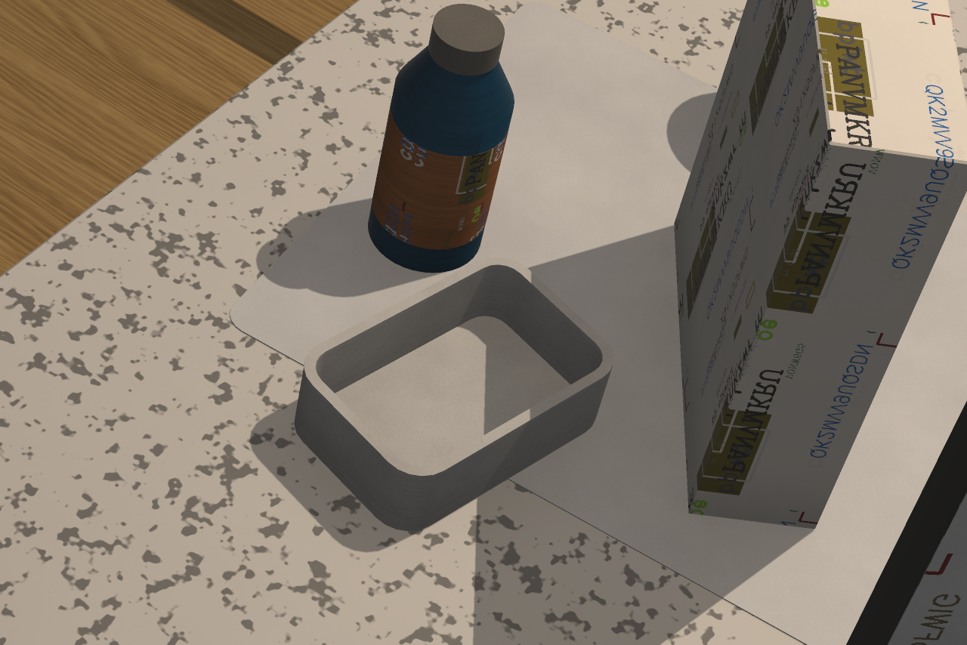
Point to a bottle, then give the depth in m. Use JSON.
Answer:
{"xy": [443, 144], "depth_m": 0.977}

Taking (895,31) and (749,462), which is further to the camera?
(749,462)

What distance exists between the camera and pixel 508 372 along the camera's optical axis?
0.997 metres

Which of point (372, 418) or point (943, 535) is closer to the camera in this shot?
point (943, 535)

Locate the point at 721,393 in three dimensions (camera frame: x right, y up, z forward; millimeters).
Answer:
(95, -28, 932)

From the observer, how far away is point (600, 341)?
0.974 m

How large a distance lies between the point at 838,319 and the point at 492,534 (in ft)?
0.552

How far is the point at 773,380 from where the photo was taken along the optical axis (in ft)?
2.964

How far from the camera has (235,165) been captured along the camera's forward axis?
1059 mm

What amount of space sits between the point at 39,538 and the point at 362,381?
15.5 cm

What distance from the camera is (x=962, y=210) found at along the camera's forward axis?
1124mm

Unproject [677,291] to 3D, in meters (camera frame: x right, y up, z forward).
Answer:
(0.087, 0.014, 1.052)

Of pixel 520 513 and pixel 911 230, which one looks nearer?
pixel 911 230

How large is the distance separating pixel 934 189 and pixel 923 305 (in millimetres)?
252

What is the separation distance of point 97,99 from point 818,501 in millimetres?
1131

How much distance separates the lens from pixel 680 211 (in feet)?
3.508

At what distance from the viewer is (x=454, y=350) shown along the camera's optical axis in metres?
1.001

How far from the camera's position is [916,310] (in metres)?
1.070
